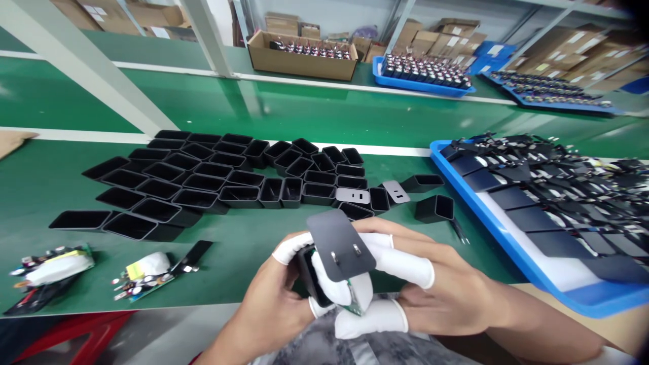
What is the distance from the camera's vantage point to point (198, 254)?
22.8 cm

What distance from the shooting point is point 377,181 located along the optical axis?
35.0 centimetres

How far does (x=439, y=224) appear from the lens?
30.6cm

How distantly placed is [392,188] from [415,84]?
0.691 m

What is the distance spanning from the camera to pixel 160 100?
1.287 feet

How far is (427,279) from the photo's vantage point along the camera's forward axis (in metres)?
0.088

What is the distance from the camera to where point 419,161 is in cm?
41.1

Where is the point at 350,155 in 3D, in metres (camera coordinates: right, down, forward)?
(0.059, -0.070, 0.328)

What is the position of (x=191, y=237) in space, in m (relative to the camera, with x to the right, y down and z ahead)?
(-0.203, 0.116, 0.247)

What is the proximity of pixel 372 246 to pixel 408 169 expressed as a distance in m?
0.347

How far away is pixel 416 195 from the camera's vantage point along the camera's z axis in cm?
34.6

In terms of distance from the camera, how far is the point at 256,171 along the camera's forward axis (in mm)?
331

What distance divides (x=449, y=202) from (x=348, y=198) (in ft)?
0.601

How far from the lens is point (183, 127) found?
1.284 ft

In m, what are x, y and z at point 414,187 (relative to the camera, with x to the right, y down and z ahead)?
(0.203, 0.018, 0.346)
